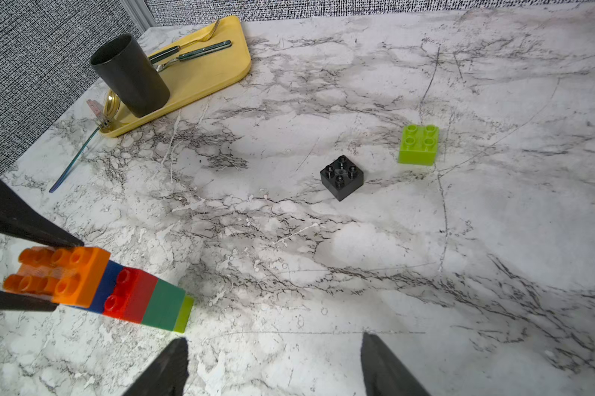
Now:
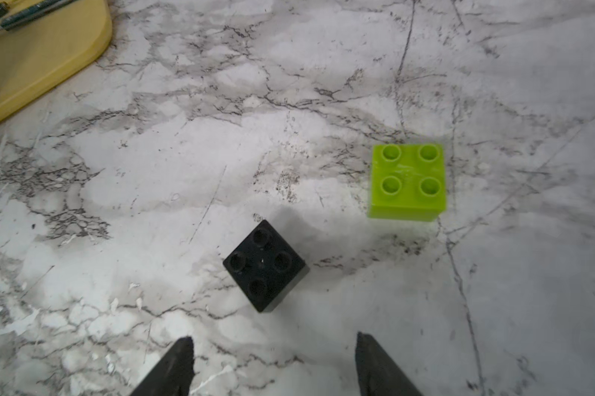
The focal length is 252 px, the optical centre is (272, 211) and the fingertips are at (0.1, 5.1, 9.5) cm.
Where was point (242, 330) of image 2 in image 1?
[324, 209]
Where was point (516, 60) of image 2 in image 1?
[488, 96]
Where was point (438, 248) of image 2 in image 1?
[433, 177]
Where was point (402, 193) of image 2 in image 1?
[415, 144]
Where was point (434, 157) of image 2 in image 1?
[433, 130]
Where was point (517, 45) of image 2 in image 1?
[490, 89]
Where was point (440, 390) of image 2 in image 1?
[425, 233]
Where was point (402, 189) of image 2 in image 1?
[415, 142]
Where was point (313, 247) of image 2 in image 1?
[366, 174]
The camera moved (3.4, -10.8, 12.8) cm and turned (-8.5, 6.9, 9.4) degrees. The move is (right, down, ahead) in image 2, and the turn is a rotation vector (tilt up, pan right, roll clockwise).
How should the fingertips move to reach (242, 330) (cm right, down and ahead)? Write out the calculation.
In image 1: (324, 209)
Lens distortion: small
Corrected for the turn = (324, 209) rotated by (8.5, -6.9, -9.4) degrees = (289, 166)
Parallax in y = 166 - 330 = -164 px
Pixels from centre = 166 - 211 = -45 px
Depth = (focal length · move down - pixels from centre · move ahead) / parallax = (252 · (-10.8) - (-45) · 12.8) / (-164) = (-2721.6 - (-576)) / (-164) = -2145.6 / (-164) = 13.1 cm
Right of the camera ≈ -1.5 cm
Down from the camera ≈ 5.7 cm
From the fingertips = (right, down, depth) - fingertips = (-1.5, 5.7, 13.1) - (0.1, 5.1, 9.5) = (-1.6, 0.6, 3.6) cm
Between the fingers? no
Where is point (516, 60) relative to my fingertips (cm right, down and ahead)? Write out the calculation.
In image 1: (488, 96)
Lens distortion: small
Corrected for the turn = (488, 96) rotated by (8.5, -6.9, -9.4) degrees = (432, 28)
Parallax in x = 432 - 516 = -84 px
Pixels from centre = 432 - 272 = 160 px
Depth = (focal length · move right - pixels from centre · move ahead) / parallax = (252 · 3.4 - 160 · 12.8) / (-84) = (856.8 - 2048) / (-84) = -1191.2 / (-84) = 14.2 cm
Right of the camera ≈ 13.8 cm
Down from the camera ≈ -8.0 cm
From the fingertips = (right, down, depth) - fingertips = (13.8, -8.0, 14.2) - (0.1, 5.1, 9.5) = (13.7, -13.1, 4.7) cm
Between the fingers? no
